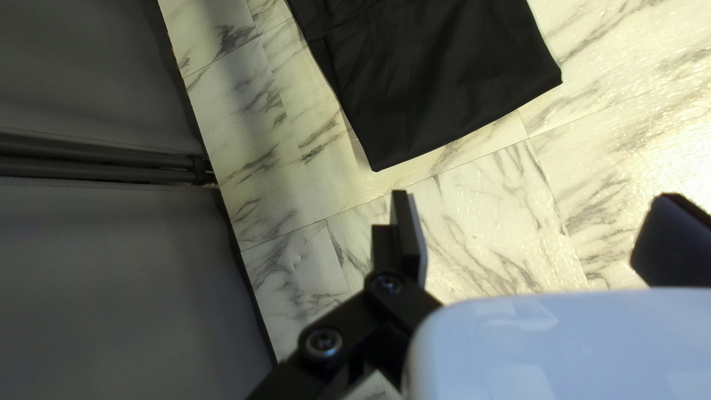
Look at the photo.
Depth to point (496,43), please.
518 mm
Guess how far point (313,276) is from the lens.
616 mm
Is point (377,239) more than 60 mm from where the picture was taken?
yes
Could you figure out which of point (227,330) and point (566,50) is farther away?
point (227,330)
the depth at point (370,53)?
571 mm
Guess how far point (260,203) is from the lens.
639 mm
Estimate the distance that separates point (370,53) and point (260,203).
283 mm
